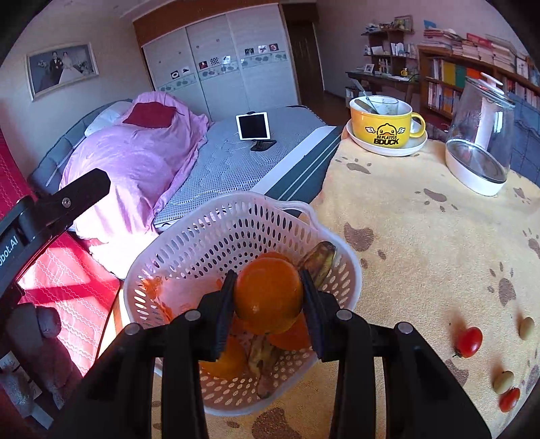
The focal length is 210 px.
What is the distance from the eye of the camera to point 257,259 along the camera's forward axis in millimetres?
111

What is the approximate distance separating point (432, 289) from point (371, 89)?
9.906 ft

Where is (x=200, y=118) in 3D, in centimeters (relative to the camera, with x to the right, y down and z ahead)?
(-70.5, -108.8, 189.9)

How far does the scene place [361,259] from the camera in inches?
8.35

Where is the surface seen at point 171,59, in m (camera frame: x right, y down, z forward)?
(-1.615, -2.723, 2.379)

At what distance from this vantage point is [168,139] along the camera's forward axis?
1246 millimetres

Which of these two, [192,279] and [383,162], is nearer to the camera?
[192,279]

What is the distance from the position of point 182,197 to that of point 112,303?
0.905 m

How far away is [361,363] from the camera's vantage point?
52mm

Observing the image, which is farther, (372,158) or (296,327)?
(372,158)

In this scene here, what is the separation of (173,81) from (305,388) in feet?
12.897

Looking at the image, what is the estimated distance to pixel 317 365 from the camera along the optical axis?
0.146 m

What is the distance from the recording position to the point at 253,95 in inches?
117.55

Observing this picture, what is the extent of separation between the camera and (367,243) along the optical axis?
0.225m

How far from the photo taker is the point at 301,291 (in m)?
0.103

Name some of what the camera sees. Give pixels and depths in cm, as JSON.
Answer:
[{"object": "white basket", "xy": [202, 243], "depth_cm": 21.3}, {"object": "fruit", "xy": [268, 300], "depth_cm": 9.5}, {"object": "bench", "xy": [421, 243], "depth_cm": 20.0}, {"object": "banana", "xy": [319, 258], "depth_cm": 15.4}, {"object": "bed", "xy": [216, 162], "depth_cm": 126.0}]

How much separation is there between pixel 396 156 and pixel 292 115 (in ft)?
5.454

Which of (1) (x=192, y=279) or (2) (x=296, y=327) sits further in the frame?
(1) (x=192, y=279)
